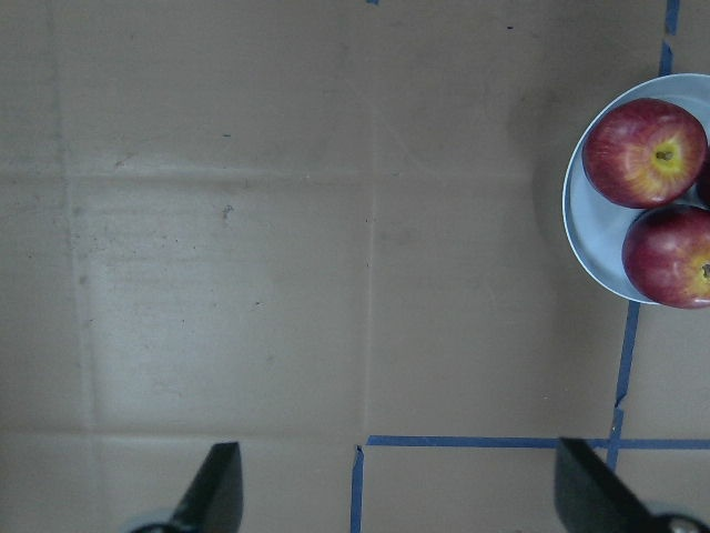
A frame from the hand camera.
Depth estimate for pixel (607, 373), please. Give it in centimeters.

~46.3 centimeters

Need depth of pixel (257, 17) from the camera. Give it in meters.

~0.398 meters

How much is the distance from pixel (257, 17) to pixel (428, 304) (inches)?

~10.6 inches

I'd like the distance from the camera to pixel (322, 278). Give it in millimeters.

~441 millimeters

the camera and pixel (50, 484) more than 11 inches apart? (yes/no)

Yes

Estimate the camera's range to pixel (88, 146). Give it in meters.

~0.416 meters

